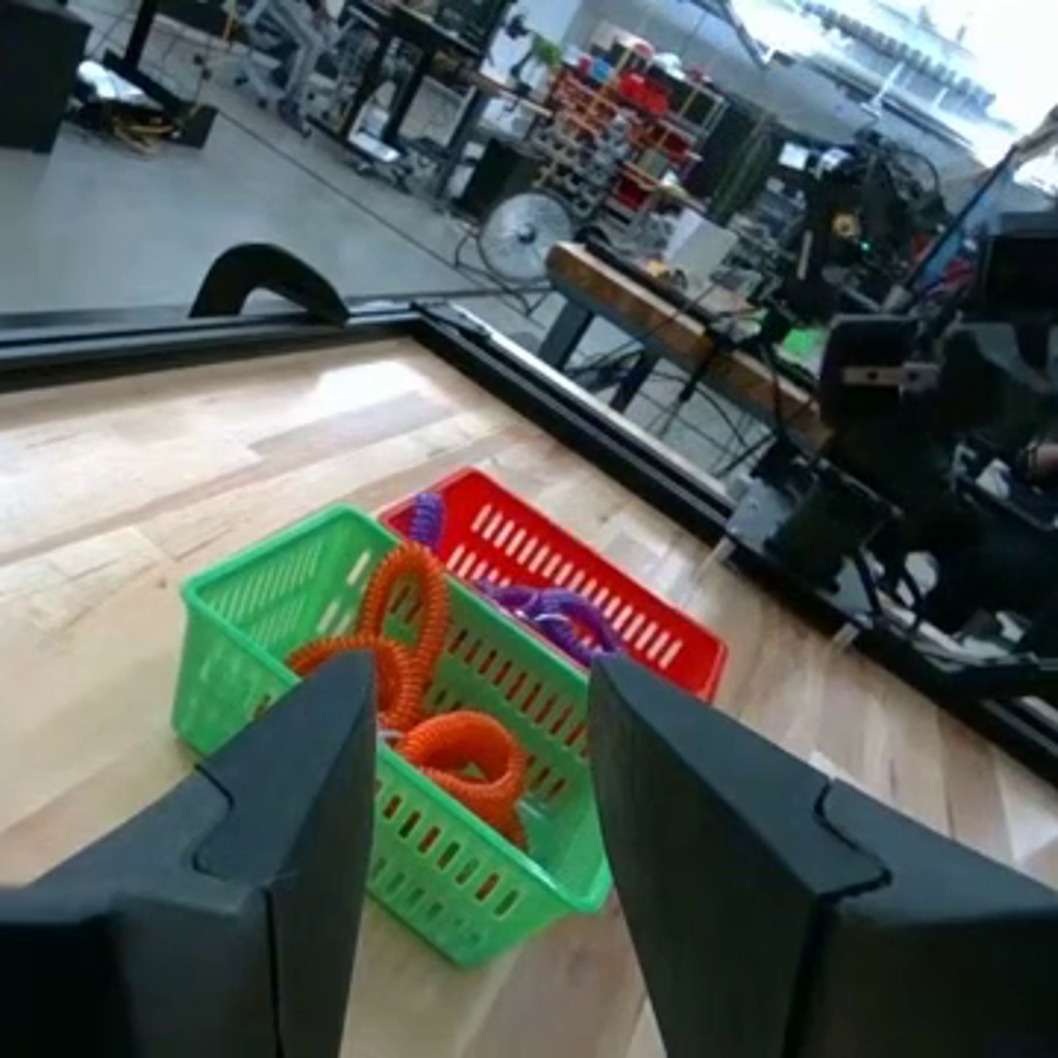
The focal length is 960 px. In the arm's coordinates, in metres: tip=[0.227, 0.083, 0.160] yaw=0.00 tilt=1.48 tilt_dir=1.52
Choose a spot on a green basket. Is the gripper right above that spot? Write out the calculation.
Green basket: pixel (477, 894)
Spot straight below the gripper: below the picture
Gap right in the picture ≈ 0.072 m
Gap up in the picture ≈ 0.110 m
Picture right, in the arm's axes = (cos(yaw), sin(yaw)) = (cos(0.00), sin(0.00)) = (1.000, 0.000)
Picture up, in the arm's axes = (-sin(yaw), cos(yaw)) = (0.000, 1.000)
Move = gap right · picture right + gap up · picture up = 0.072 · (1.000, 0.000) + 0.110 · (0.000, 1.000) = (0.072, 0.110) m
New position = tip + move = (0.227, 0.083) + (0.072, 0.110) = (0.299, 0.193) m
Distance to move = √(0.072² + 0.110²) = 0.131 m
Lined up (within 0.02 m)? 0.131 ≥ 0.02, so no
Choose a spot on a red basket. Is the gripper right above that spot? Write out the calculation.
Red basket: pixel (504, 542)
Spot straight below the gripper: below the picture
Gap right in the picture ≈ 0.091 m
Gap up in the picture ≈ 0.326 m
Picture right, in the arm's axes = (cos(yaw), sin(yaw)) = (cos(0.00), sin(0.00)) = (1.000, 0.000)
Picture up, in the arm's axes = (-sin(yaw), cos(yaw)) = (0.000, 1.000)
Move = gap right · picture right + gap up · picture up = 0.091 · (1.000, 0.000) + 0.326 · (0.000, 1.000) = (0.091, 0.326) m
New position = tip + move = (0.227, 0.083) + (0.091, 0.326) = (0.318, 0.409) m
Distance to move = √(0.091² + 0.326²) = 0.338 m
Lined up (within 0.02 m)? 0.338 ≥ 0.02, so no
